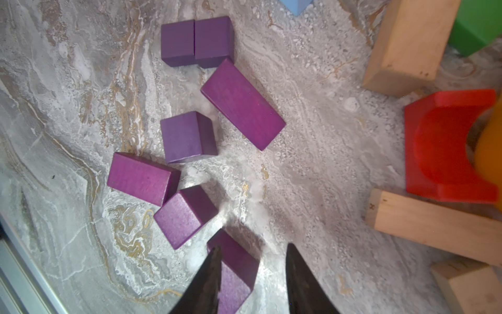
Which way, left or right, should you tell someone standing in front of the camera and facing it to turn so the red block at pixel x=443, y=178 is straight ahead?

left

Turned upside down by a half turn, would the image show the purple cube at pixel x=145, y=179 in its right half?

yes

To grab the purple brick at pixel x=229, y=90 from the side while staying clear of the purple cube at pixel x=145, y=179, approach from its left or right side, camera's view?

right

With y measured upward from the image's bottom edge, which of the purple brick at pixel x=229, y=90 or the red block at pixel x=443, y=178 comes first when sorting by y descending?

the purple brick

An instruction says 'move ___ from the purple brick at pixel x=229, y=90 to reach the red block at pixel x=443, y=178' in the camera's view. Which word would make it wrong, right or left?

left

